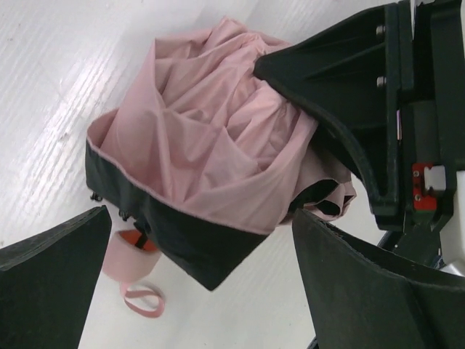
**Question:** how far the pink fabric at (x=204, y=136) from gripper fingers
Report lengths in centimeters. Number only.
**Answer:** 4.4

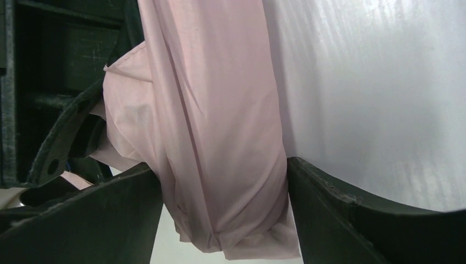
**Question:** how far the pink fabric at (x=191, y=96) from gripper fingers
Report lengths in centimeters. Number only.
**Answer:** 6.1

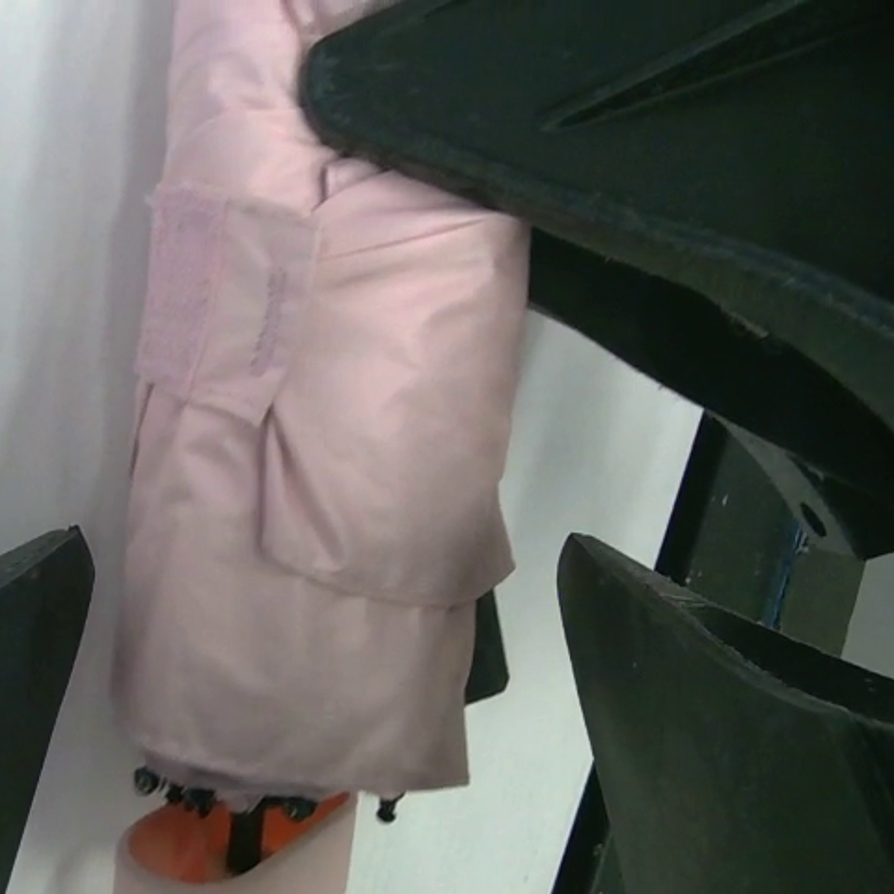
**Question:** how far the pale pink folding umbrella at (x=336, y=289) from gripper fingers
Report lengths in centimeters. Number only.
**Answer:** 5.3

